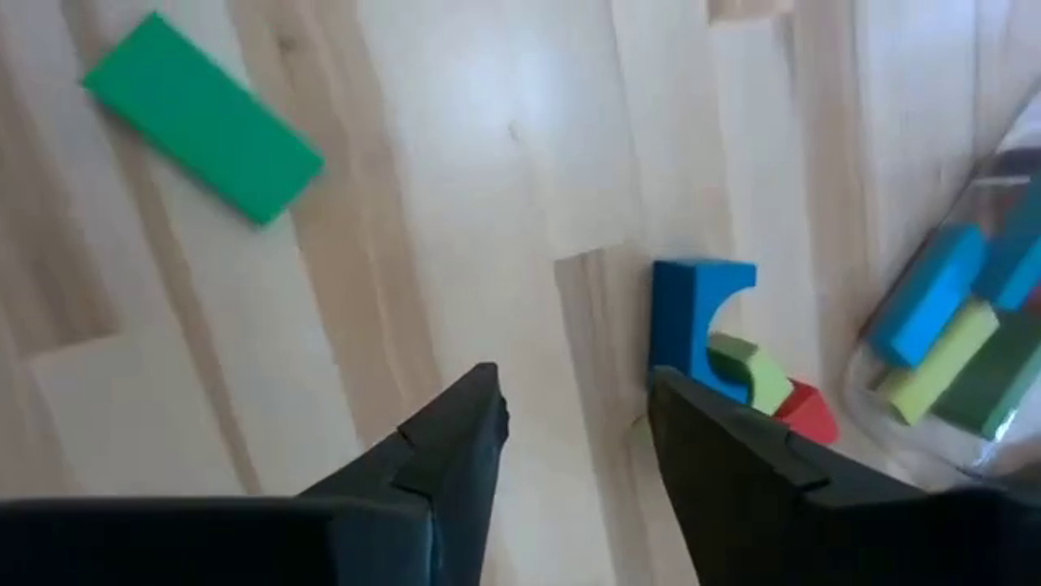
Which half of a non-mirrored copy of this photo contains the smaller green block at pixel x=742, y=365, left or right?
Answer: Right.
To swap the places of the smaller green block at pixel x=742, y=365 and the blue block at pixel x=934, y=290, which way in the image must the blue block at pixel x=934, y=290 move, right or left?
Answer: Left.
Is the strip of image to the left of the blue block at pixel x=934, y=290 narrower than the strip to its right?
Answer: No.
